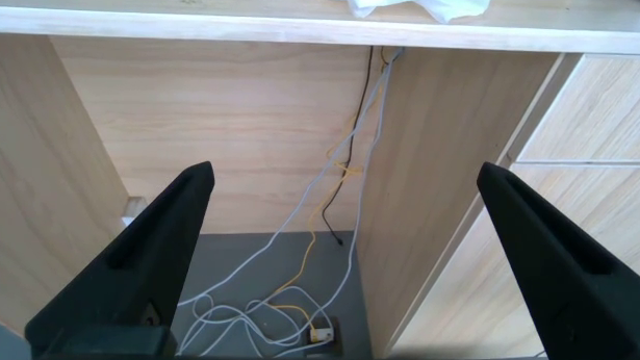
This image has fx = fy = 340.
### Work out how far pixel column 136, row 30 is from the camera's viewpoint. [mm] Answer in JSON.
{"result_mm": 275}

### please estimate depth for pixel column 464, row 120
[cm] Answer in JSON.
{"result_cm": 47.5}

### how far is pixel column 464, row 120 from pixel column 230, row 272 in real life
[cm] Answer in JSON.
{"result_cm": 86.8}

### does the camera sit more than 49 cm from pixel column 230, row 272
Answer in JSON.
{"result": true}

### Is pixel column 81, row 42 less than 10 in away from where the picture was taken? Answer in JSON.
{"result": false}

